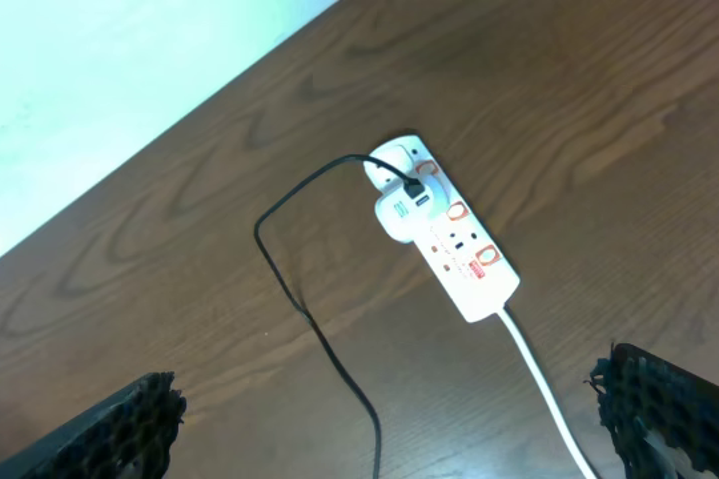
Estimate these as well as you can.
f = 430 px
Input: lateral delta fingertips to the socket seen at (464, 257)
(in cm) Digits only. Use signs: + is right.
Output: +8.7
Input: Tell me whether the jaws would still fall short of the socket seen at (464, 257) once pushed 60 cm along their axis. True or false?
Output: false
